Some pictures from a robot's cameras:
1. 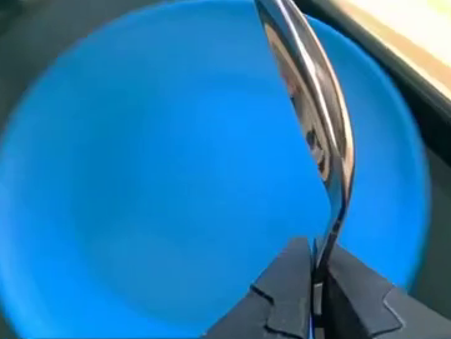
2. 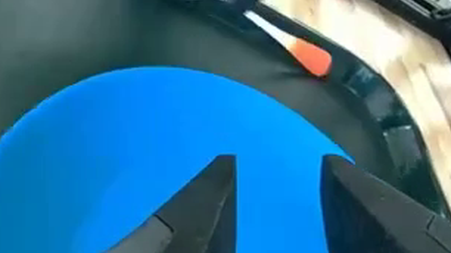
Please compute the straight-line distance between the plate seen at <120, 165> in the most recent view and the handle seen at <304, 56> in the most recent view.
20.6 centimetres

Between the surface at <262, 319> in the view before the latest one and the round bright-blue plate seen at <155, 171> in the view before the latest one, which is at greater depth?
the round bright-blue plate seen at <155, 171> in the view before the latest one

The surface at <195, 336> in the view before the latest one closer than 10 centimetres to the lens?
no

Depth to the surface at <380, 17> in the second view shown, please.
56.0 centimetres

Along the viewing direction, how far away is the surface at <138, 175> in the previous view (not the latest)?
25.7 centimetres

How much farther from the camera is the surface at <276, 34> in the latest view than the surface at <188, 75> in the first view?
9.6 centimetres

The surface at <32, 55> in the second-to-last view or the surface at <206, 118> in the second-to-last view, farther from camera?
the surface at <32, 55> in the second-to-last view

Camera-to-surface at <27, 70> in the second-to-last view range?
30.0 centimetres

